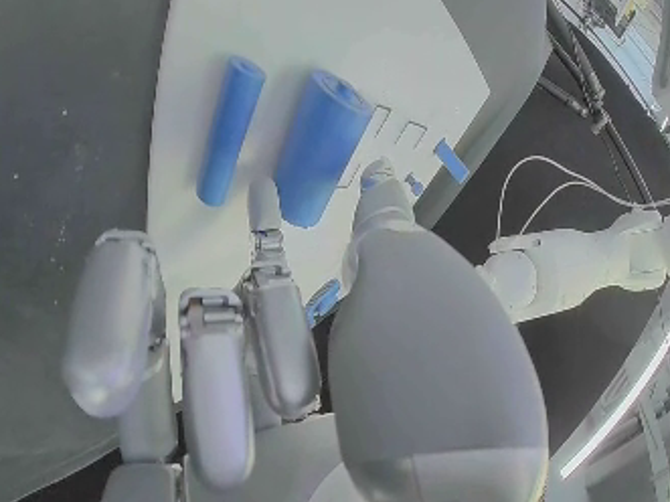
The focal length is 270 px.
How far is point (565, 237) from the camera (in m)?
0.35
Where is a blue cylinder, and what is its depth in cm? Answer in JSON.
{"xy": [332, 118], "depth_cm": 11.1}
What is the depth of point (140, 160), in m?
0.10
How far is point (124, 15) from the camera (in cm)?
5.7
